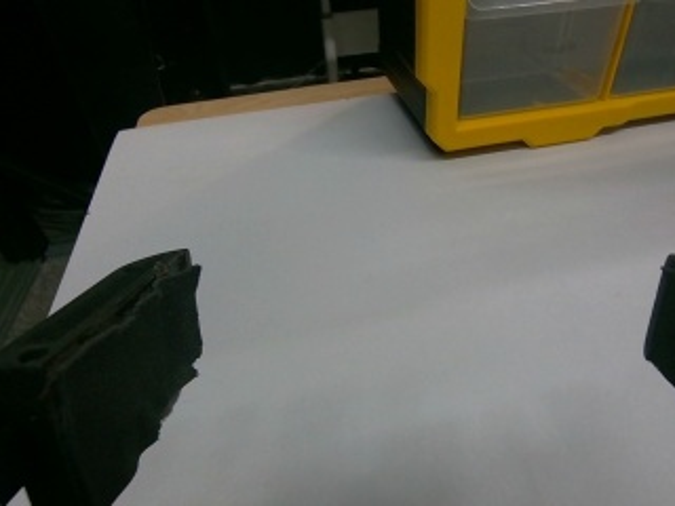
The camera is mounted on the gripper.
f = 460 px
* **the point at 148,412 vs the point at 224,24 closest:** The point at 148,412
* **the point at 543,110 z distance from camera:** 31.0 cm
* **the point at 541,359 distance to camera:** 18.7 cm
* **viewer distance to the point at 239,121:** 39.3 cm
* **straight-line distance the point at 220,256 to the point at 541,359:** 17.5 cm
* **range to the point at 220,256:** 26.4 cm
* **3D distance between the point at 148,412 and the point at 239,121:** 35.0 cm
